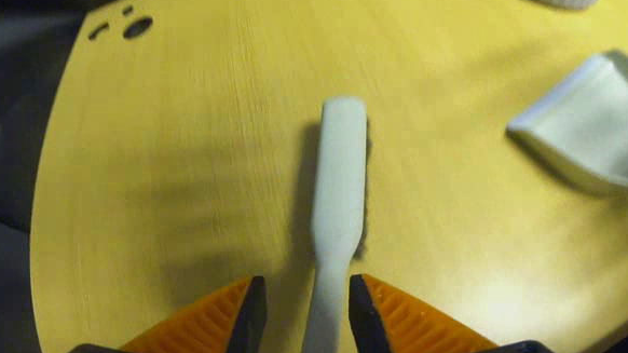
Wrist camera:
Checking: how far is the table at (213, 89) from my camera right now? I'd estimate 12 inches.
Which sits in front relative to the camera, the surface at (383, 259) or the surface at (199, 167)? Closer: the surface at (383, 259)
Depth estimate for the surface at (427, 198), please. It's about 10 inches away.
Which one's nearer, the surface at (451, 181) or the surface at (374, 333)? Closer: the surface at (374, 333)
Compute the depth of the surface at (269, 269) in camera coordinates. It's 10 inches away.
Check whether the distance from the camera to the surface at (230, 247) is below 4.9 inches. No
